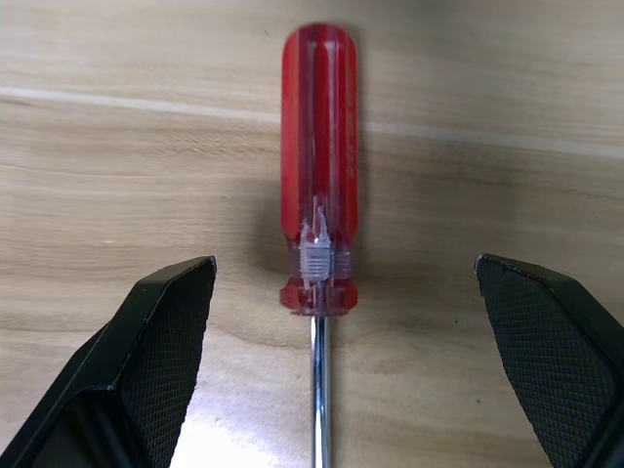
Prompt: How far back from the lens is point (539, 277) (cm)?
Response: around 7.7 cm

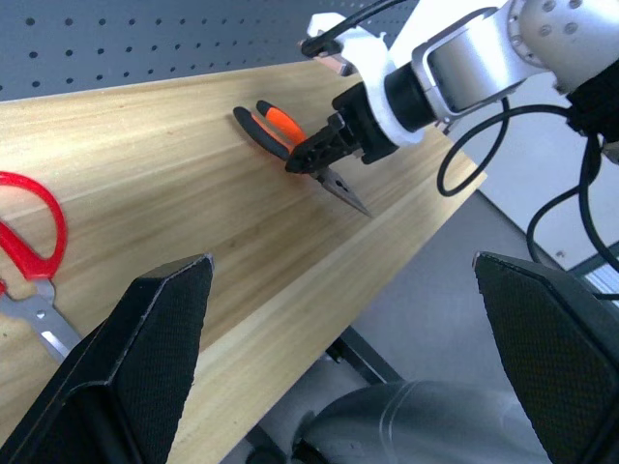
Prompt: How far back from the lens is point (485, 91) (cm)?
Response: around 24.7 cm

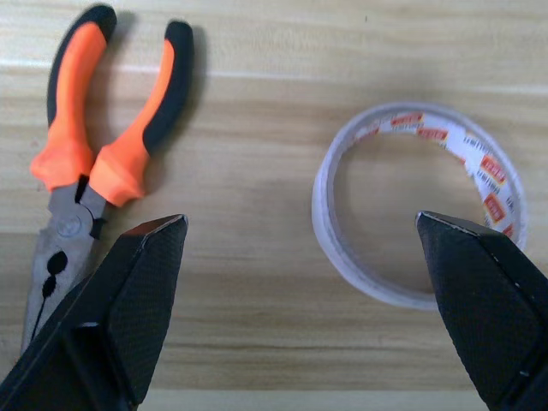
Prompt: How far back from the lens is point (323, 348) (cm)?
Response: around 13.8 cm

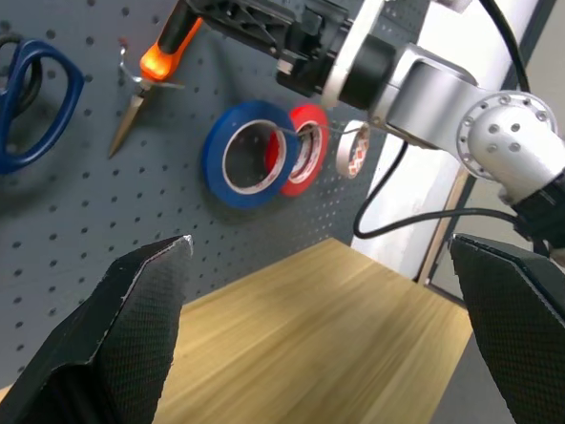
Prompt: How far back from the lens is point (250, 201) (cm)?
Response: around 44.5 cm

